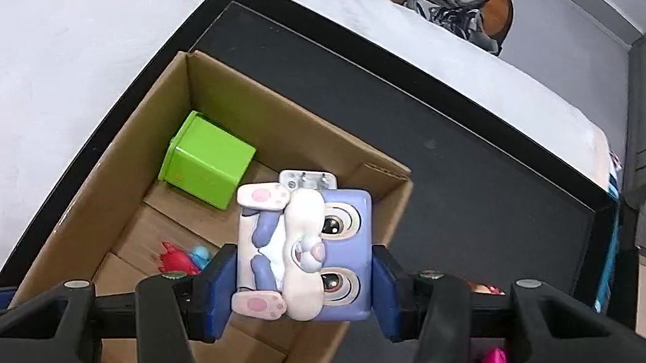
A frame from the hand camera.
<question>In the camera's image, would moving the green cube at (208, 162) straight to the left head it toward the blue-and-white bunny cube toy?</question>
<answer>No</answer>
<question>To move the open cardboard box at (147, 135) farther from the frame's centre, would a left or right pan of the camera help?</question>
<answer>Right</answer>
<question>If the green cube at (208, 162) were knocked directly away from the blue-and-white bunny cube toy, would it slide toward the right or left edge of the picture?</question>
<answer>Left</answer>
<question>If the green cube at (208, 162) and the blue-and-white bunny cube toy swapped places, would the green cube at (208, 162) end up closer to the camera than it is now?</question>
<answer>Yes</answer>
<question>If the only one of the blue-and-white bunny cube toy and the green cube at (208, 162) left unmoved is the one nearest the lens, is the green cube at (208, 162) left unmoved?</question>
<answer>No</answer>
